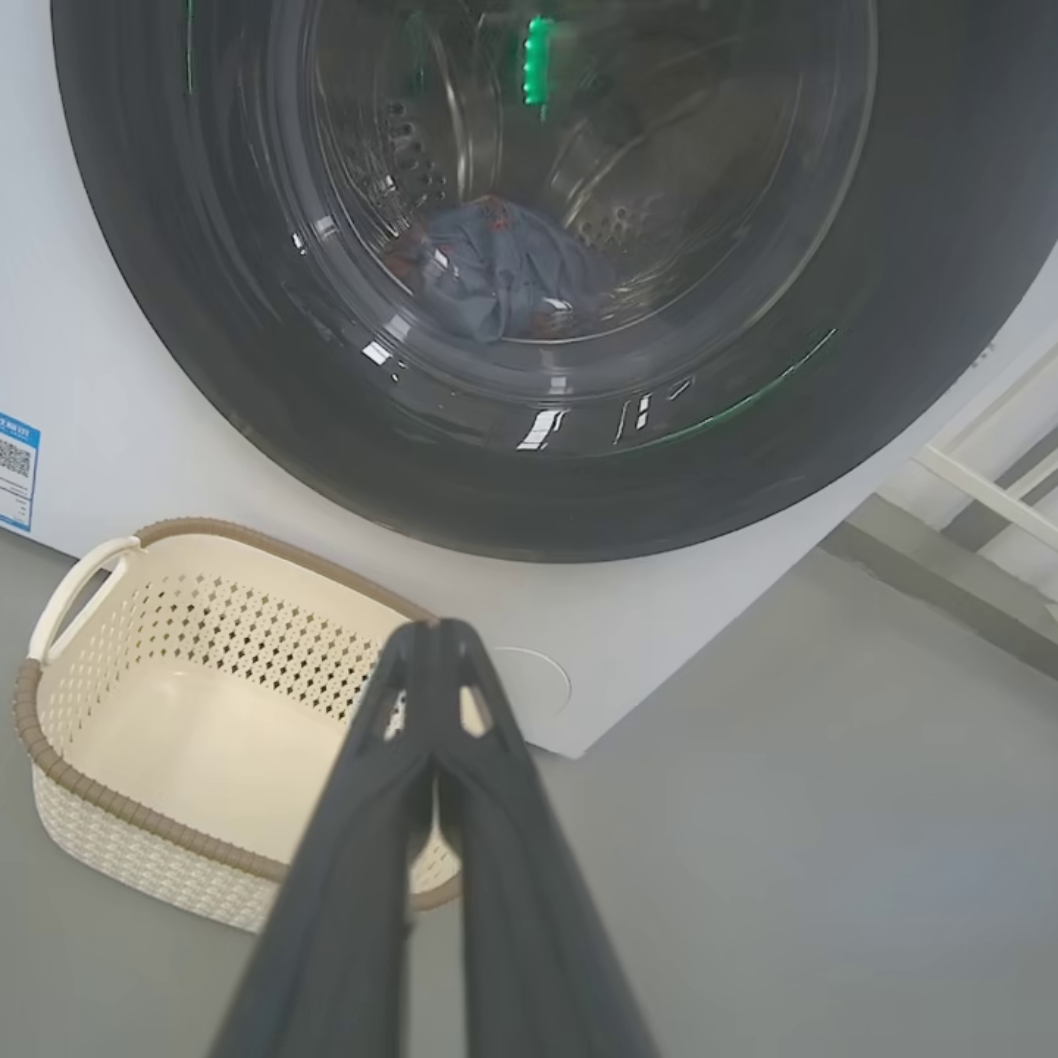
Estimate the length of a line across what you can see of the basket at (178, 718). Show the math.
Actual span ≈ 23.6 cm
Edges: (97, 870), (273, 541)
Apparent span = √((273 − 97)² + (870 − 541)²) = 373 px
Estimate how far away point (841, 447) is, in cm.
39.1
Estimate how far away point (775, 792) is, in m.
0.806
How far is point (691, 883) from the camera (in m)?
0.653
